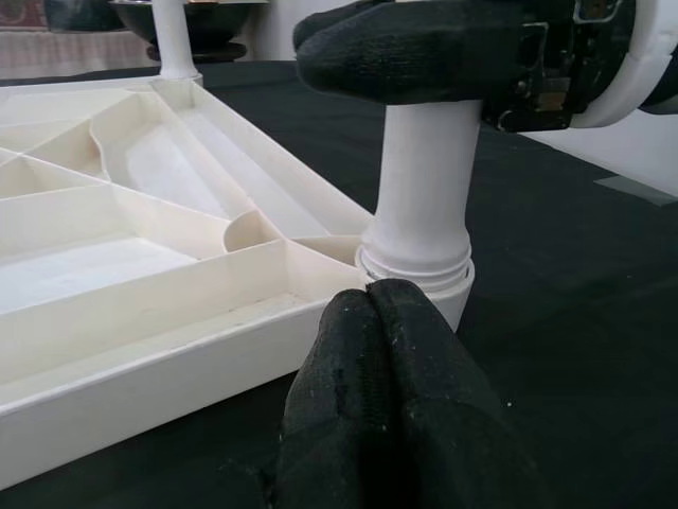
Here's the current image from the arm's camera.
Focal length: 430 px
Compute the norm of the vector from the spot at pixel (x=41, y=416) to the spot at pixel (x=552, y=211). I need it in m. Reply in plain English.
It comes to 0.354 m.
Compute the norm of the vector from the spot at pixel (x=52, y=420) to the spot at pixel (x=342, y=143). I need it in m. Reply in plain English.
It comes to 0.368 m.
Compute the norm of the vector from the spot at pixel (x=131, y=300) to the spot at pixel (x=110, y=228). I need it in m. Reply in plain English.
It comes to 0.113 m.
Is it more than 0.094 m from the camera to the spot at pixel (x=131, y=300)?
yes
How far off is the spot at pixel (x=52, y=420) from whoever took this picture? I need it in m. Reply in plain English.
0.152 m.
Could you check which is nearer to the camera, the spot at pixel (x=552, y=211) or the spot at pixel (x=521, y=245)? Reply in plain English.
It looks like the spot at pixel (x=521, y=245) is nearer.
